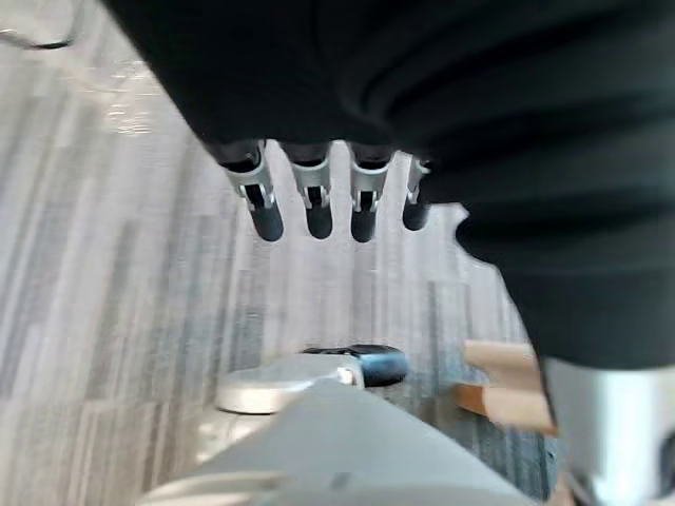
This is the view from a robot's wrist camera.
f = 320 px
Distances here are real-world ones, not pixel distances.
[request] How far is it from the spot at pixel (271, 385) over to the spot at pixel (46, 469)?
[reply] 41.8 cm
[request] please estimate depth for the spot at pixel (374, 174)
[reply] 14.6 cm
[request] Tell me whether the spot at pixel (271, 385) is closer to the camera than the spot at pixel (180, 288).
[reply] yes
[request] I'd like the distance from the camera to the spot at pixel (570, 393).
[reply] 8.5 cm
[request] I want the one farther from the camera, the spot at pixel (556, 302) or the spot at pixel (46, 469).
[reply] the spot at pixel (46, 469)
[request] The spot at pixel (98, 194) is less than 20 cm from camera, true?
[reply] no
